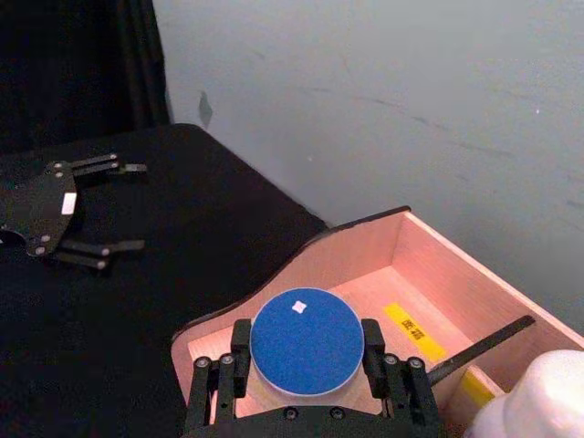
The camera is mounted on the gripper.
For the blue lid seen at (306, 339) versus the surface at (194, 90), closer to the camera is the blue lid seen at (306, 339).
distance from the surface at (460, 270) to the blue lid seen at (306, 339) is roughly 14 cm
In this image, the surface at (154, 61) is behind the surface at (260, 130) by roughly 25 cm.
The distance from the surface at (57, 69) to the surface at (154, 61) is 20 cm.
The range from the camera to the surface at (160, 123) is 89 cm.
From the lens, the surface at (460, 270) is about 23 cm away.
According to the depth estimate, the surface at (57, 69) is 73 cm from the camera.
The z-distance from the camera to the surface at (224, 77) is 61 cm.
